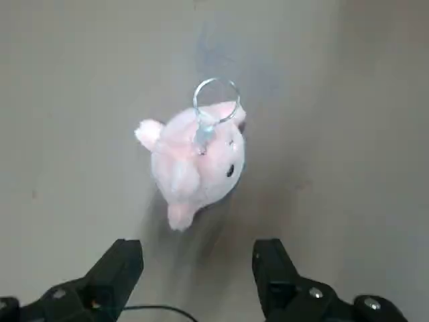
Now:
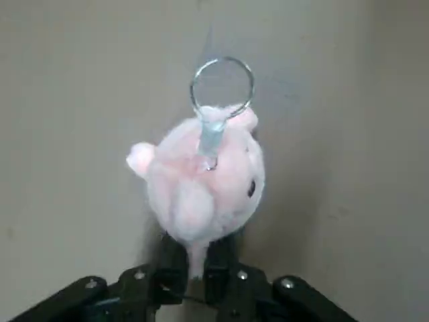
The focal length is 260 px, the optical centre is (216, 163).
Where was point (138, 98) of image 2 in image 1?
[146, 82]
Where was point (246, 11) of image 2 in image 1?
[239, 12]
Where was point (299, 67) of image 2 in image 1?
[281, 63]
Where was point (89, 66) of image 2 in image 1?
[105, 53]
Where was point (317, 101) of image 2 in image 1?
[294, 93]
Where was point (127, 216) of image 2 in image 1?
[134, 179]
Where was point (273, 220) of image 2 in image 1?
[252, 187]
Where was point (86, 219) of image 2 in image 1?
[101, 181]
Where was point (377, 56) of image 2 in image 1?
[345, 58]
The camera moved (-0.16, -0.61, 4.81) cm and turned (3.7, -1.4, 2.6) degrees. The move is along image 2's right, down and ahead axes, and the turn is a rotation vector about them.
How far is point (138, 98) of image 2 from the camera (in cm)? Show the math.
Same point in image 1: (146, 82)
Lens distortion: small
Without the rotation = (146, 82) rotated by (-3.7, 1.4, -2.6) degrees = (151, 104)
Parallax in x = 151 - 138 = 13 px
Pixels from centre = 151 - 216 = -65 px
Depth = (focal length × move right - pixels from centre × move ahead) / parallax = (260 × (-0.16) - (-65) × 4.81) / 13 = (-41.6 - (-312.65)) / 13 = 271.05 / 13 = 20.9 cm
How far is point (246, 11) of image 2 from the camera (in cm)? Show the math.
Same point in image 1: (239, 12)
Lens distortion: small
Without the rotation = (239, 12) rotated by (-3.7, 1.4, -2.6) degrees = (238, 32)
Parallax in y = 32 - 11 = 21 px
Pixels from centre = 32 - 163 = -131 px
Depth = (focal length × move down - pixels from centre × move ahead) / parallax = (260 × (-0.61) - (-131) × 4.81) / 21 = (-158.6 - (-630.11)) / 21 = 471.51 / 21 = 22.5 cm
